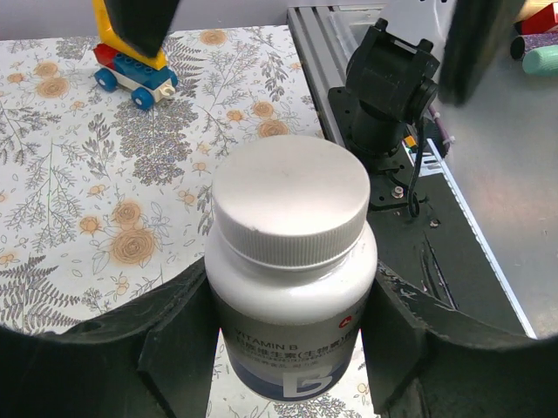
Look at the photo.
how far the colourful toy-brick car @ [133, 70] from the white bottle @ [290, 288]
Measure in mm. Return JSON.
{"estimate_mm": 468}
Taking depth into account, what's the distance between the white ribbed cap @ [290, 196] and the point at [202, 234]? Measure in mm. Return JSON.
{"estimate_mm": 328}
Kindly provide the distance between the point at [126, 388] and the point at [88, 175]. Measure in mm. Return JSON.
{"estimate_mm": 429}
Give the depth of the white ribbed cap @ [290, 196] relative to the camera. Measure in mm. Return JSON.
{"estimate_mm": 87}
How far away does the colourful toy-brick car @ [133, 70] sit from the point where this was shot? Measure in mm. Return JSON.
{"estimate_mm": 476}
